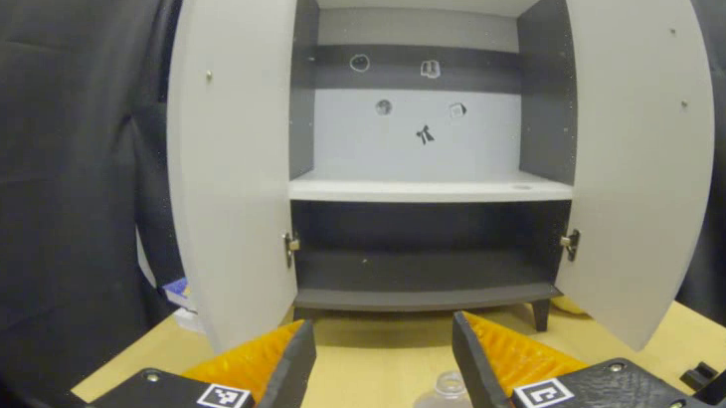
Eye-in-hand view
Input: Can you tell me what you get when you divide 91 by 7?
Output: 13
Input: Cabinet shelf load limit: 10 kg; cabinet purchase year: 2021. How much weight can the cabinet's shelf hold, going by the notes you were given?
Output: 10 kg
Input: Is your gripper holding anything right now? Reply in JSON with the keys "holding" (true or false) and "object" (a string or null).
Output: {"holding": false, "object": null}
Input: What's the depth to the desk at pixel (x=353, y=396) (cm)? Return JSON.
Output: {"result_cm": 42.8}
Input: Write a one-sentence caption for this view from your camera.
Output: An open, nearly empty grey and white cabinet stands on a light wooden surface in front of two gripper fingers with orange pads.
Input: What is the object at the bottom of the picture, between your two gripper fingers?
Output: A clear plastic bottle
